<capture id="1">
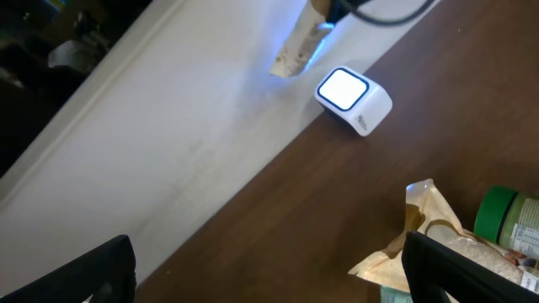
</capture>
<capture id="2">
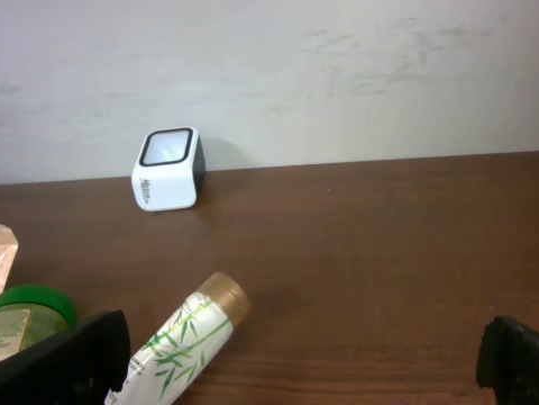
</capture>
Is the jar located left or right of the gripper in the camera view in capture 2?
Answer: Left.
